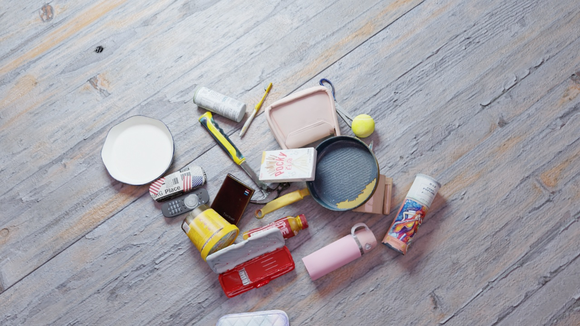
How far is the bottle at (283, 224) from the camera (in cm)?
111.9
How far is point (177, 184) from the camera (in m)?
1.140
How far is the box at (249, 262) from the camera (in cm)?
108.2
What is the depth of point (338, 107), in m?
1.211
